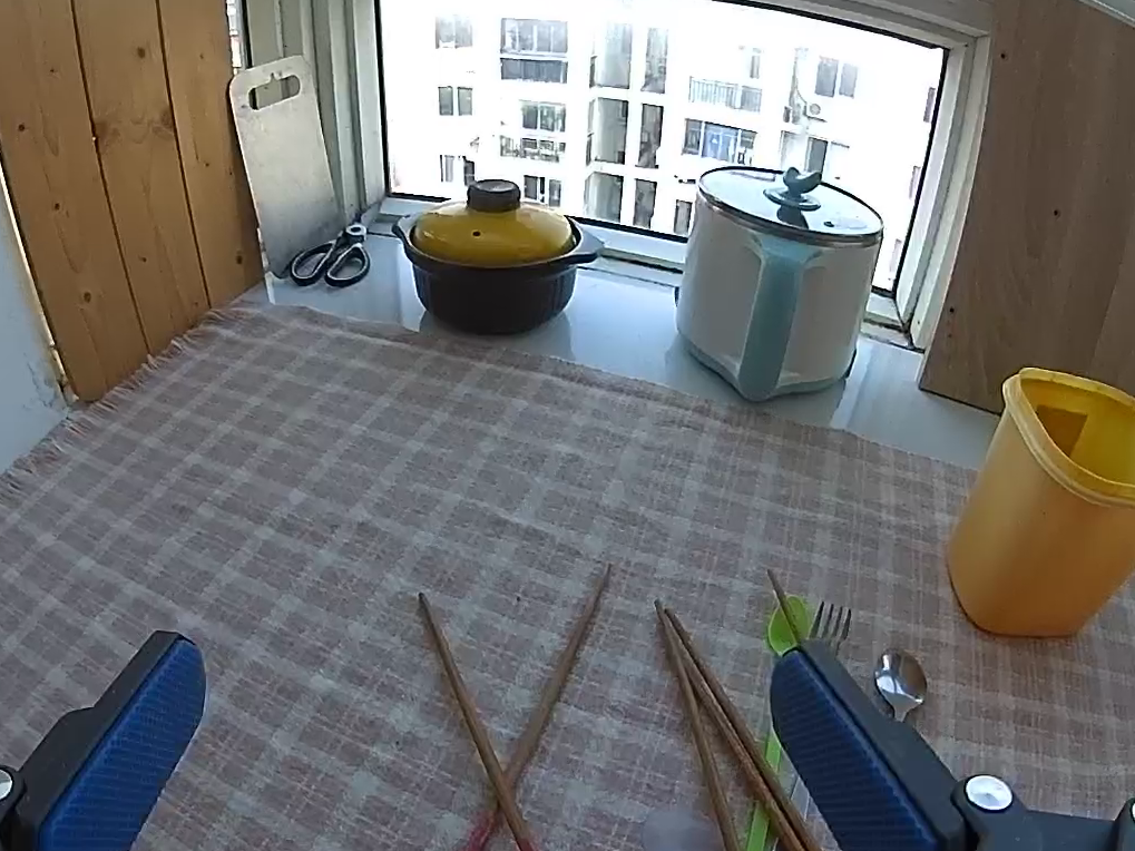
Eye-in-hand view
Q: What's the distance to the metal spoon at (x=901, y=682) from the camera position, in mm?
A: 325 mm
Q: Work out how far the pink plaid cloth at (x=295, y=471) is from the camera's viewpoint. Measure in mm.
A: 476 mm
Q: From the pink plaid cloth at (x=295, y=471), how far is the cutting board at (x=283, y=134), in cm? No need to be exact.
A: 42 cm
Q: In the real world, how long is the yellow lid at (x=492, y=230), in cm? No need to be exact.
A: 14 cm
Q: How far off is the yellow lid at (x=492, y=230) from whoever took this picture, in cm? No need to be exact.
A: 58 cm
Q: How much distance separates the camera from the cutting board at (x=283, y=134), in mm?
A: 676 mm
